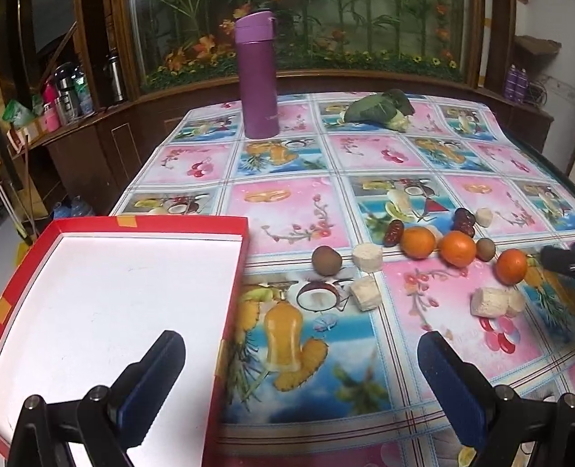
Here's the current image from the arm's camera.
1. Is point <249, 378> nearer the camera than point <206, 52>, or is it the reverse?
point <249, 378>
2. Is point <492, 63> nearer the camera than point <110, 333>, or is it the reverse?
point <110, 333>
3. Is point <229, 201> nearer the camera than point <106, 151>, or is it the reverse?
point <229, 201>
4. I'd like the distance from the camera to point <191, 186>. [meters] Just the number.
0.357
